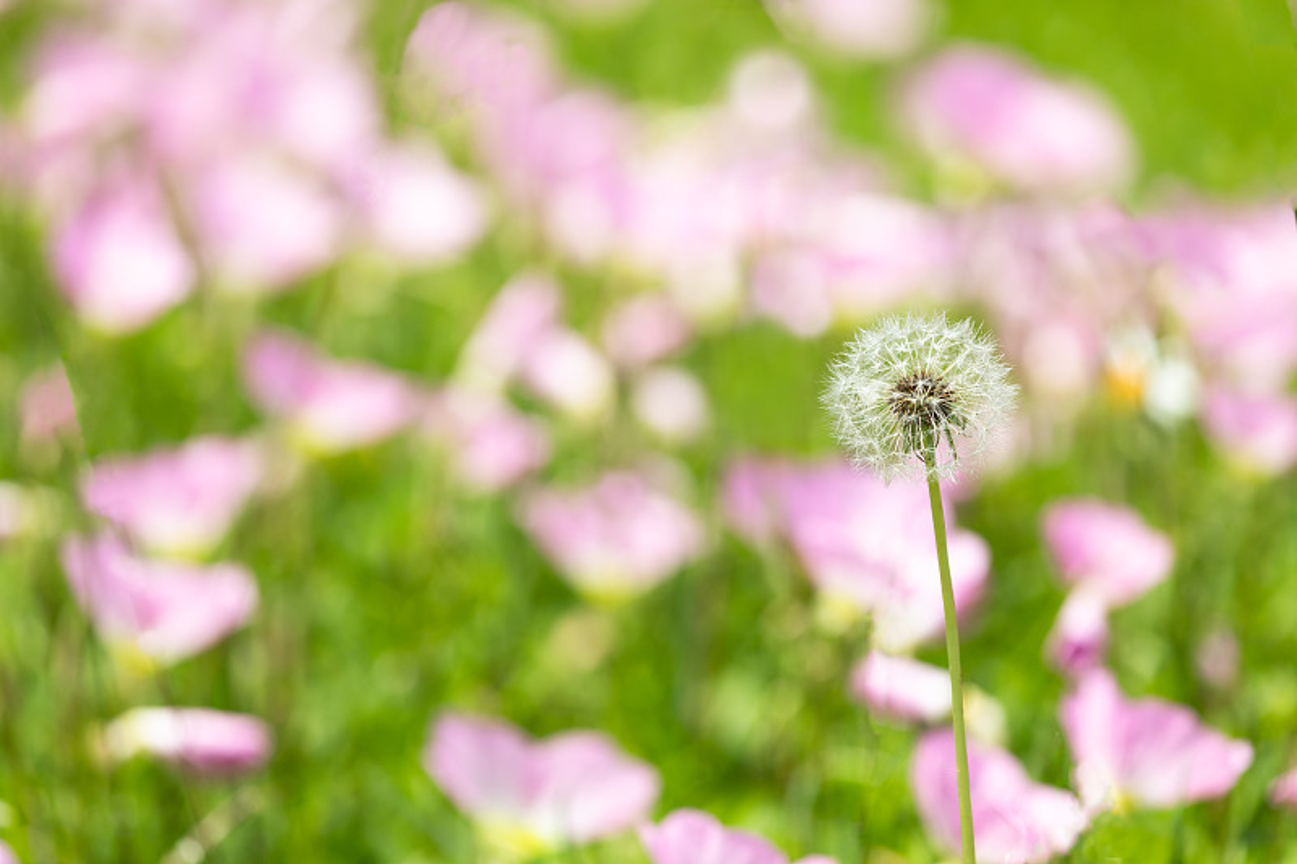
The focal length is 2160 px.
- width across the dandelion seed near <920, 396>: 45 millimetres
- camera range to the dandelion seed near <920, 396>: 506 millimetres
